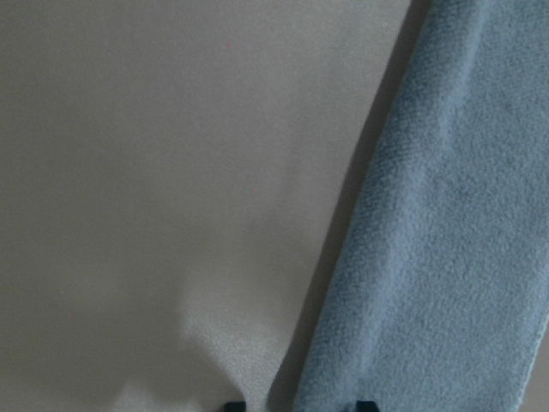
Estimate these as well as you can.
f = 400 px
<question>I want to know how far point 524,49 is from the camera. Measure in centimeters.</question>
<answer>Approximately 16.4 centimeters.</answer>
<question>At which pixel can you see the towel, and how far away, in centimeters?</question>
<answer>446,257, 16.4 centimeters</answer>
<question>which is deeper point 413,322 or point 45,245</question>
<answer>Point 413,322.</answer>
